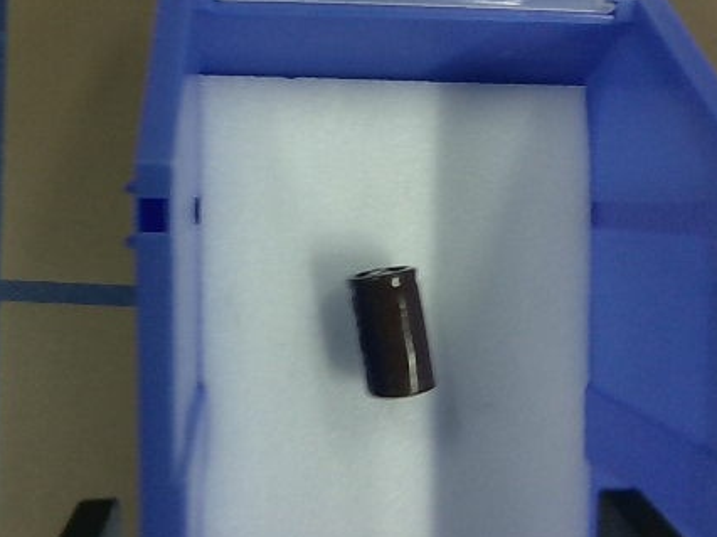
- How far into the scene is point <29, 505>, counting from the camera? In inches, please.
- 14.1 inches
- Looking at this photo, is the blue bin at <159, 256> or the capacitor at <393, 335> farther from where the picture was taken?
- the capacitor
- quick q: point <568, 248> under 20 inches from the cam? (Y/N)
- Y
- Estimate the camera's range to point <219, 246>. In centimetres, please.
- 35.1 centimetres
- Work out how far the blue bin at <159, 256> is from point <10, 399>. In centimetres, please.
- 16.0 centimetres
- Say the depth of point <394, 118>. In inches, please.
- 14.1 inches
